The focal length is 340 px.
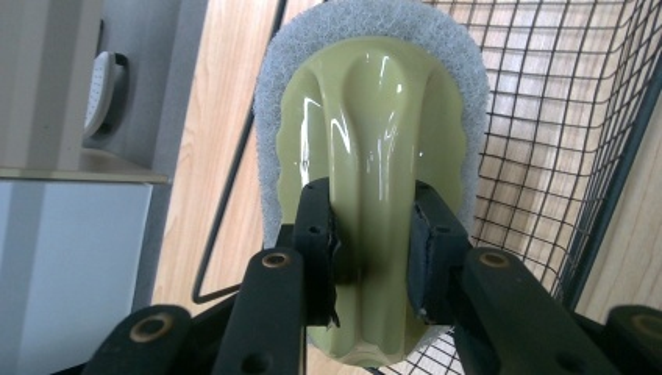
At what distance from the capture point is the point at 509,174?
0.203 metres

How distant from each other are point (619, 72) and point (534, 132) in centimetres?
4.7

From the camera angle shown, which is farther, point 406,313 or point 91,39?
point 91,39

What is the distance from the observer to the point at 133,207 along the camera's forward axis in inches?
50.83

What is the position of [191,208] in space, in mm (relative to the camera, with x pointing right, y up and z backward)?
(-149, -22, -360)

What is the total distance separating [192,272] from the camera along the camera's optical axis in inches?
13.98

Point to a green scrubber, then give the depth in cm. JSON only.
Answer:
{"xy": [375, 147], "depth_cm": 8.5}

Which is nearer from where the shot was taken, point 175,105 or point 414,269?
point 414,269

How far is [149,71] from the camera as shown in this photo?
1.521 m

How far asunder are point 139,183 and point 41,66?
473 mm

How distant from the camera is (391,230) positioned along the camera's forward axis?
8.7cm

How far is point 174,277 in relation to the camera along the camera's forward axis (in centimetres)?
37.2

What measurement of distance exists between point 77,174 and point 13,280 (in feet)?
1.179

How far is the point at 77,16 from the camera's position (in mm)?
1040

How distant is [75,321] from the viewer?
119.4cm

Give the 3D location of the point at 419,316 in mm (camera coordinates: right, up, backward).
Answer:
(22, -32, -84)

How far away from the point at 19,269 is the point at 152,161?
0.608m

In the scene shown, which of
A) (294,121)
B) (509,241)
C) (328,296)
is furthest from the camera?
(509,241)
